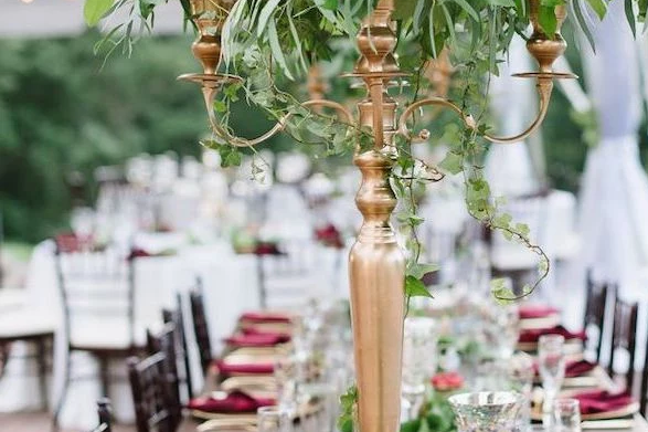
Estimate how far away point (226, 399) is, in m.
3.330
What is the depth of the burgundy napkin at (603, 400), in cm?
323.0
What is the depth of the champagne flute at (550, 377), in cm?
310.4
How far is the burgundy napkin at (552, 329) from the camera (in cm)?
422.3
